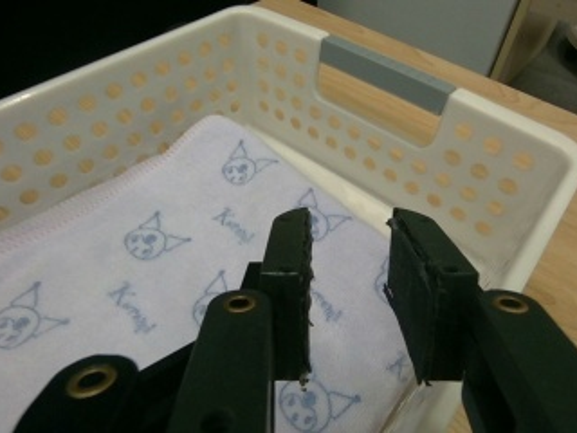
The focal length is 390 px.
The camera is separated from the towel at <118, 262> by 18.5 centimeters.
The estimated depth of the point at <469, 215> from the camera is 20.1 centimeters.
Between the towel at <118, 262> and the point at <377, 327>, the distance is 11.9 centimeters.
